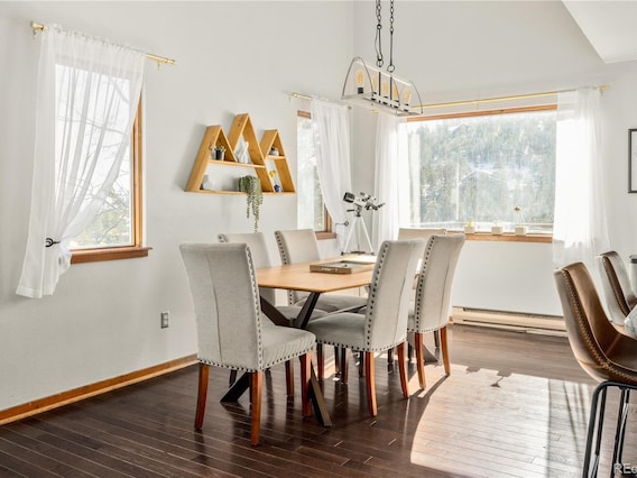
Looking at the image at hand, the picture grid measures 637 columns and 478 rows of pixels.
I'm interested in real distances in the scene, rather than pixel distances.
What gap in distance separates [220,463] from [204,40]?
3215mm

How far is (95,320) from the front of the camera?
12.7 feet

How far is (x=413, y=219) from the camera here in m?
6.49

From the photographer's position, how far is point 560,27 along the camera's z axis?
547cm

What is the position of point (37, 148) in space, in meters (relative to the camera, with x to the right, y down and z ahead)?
(-1.58, -0.51, 3.42)

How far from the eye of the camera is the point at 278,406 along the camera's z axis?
11.7 feet

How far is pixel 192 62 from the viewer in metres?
4.56

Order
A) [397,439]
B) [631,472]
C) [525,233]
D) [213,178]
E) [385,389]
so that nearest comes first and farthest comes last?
1. [631,472]
2. [397,439]
3. [385,389]
4. [213,178]
5. [525,233]

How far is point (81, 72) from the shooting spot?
145 inches

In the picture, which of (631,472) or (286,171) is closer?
(631,472)

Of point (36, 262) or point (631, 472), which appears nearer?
point (631, 472)

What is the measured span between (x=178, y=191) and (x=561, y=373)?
3057 mm

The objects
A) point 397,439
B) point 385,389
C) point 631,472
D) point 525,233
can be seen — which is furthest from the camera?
point 525,233

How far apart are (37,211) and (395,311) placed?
6.96 ft

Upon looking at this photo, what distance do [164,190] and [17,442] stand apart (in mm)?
1943

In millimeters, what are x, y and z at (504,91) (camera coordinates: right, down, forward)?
(1806, -1435, 5829)

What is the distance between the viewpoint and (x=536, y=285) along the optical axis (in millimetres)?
5692

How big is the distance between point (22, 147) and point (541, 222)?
4488mm

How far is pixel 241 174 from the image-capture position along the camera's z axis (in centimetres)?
512

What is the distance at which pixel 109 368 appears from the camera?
13.0 feet

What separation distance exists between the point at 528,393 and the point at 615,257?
110cm

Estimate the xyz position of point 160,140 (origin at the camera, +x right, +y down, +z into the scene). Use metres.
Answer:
(-1.13, -0.70, 4.32)
